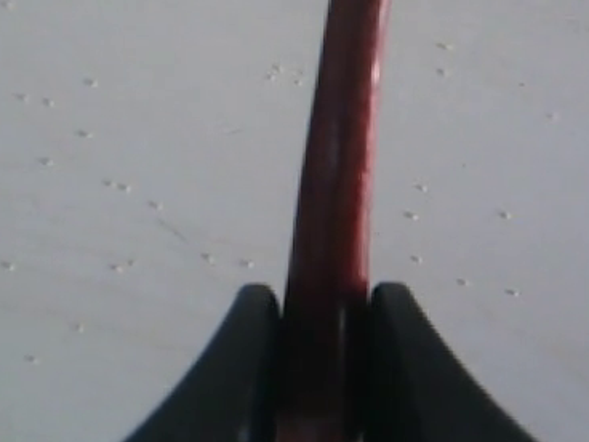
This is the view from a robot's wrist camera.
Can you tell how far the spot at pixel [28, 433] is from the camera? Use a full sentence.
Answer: From where the picture was taken, the spot at pixel [28, 433] is about 23.9 centimeters away.
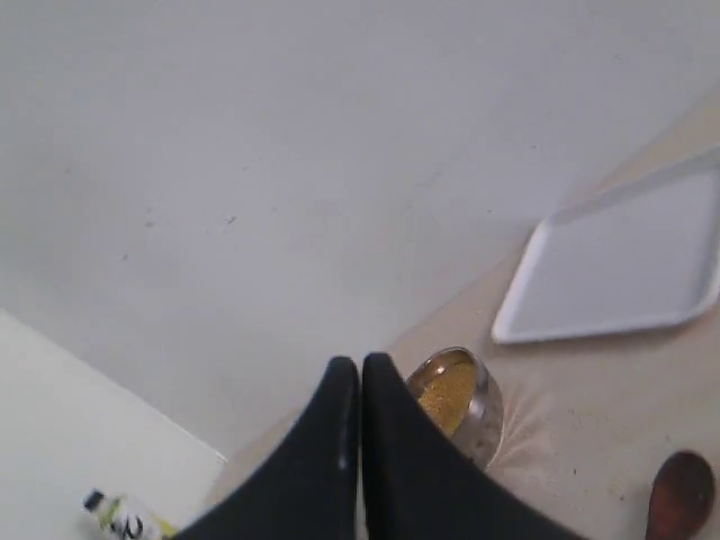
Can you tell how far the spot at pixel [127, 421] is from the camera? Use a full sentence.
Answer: From where the picture was taken, the spot at pixel [127, 421] is about 101.0 centimeters away.
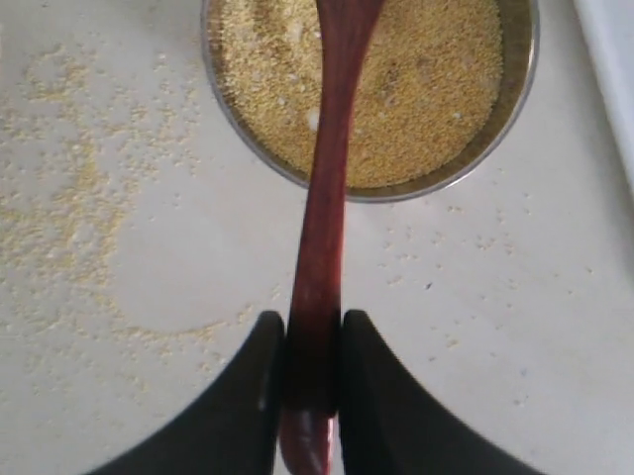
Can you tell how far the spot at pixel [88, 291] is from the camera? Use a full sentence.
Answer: From where the picture was taken, the spot at pixel [88, 291] is about 27.7 centimeters away.
